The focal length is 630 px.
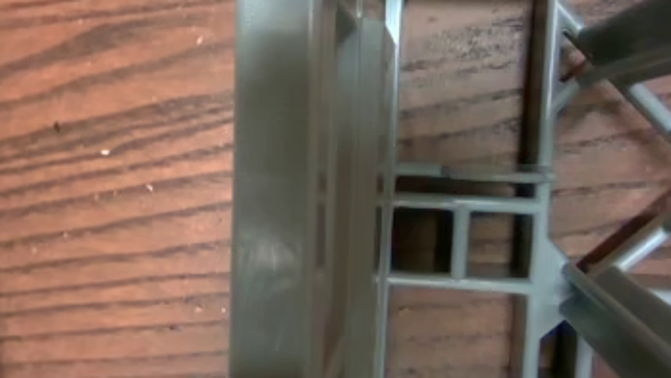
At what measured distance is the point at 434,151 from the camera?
0.538ft

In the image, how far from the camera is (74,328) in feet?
0.595

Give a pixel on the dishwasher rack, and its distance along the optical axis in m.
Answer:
(286, 189), 0.068 m

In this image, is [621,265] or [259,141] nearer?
[259,141]

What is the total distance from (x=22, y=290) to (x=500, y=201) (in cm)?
14.1

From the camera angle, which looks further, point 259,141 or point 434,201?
point 434,201

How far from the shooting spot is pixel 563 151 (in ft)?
0.530

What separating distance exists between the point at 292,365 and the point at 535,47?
11.8 cm

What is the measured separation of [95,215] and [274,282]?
0.127 metres

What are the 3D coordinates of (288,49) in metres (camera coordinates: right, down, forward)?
(-0.005, -0.015, 0.067)

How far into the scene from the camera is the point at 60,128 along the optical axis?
17.8 cm

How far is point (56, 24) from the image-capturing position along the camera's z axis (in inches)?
6.95

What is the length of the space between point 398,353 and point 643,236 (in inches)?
2.58

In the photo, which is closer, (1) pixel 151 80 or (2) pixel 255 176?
(2) pixel 255 176

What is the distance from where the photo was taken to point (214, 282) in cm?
17.6

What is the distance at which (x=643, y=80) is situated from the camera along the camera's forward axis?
5.73 inches

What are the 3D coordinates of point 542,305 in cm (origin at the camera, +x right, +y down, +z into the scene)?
(4.8, 2.7, 15.3)

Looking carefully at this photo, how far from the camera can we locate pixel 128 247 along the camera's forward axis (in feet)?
0.584
